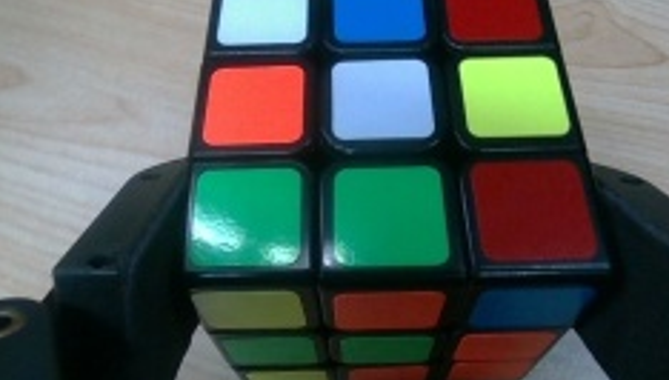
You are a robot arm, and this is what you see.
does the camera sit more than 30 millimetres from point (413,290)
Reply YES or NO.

YES

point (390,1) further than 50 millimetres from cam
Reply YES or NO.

YES

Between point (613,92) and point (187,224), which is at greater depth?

point (613,92)

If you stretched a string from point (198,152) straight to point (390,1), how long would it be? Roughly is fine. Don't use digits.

thirty-eight millimetres

